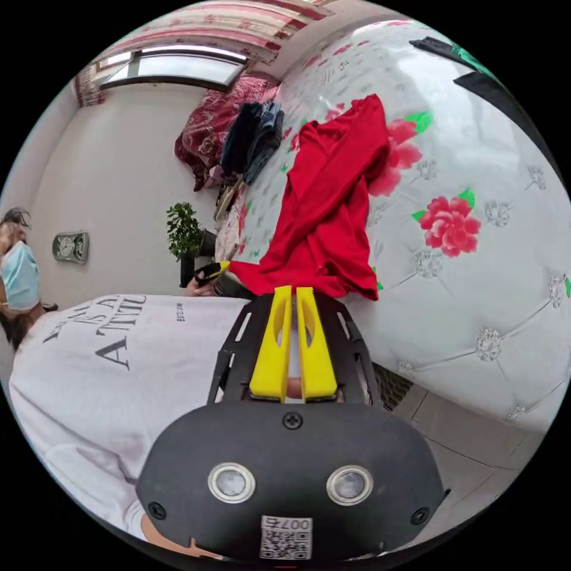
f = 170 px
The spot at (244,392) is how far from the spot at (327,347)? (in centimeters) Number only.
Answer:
4.2
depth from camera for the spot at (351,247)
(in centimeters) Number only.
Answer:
24.6
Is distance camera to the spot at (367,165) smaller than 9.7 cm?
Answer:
No.
